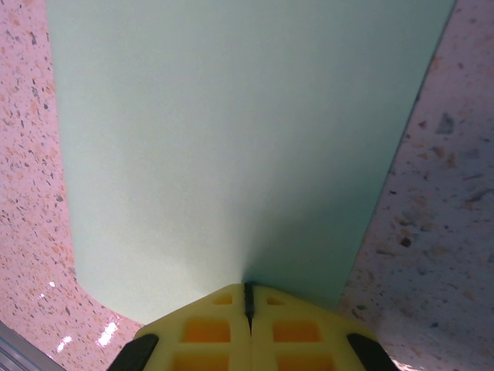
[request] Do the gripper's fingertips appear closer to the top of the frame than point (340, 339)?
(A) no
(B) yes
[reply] B
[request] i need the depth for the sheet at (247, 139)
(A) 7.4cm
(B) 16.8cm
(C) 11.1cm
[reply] A
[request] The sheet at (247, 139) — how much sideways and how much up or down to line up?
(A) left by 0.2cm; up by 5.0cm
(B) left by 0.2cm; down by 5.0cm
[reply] A
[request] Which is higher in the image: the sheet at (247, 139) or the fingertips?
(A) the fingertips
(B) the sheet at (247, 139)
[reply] B
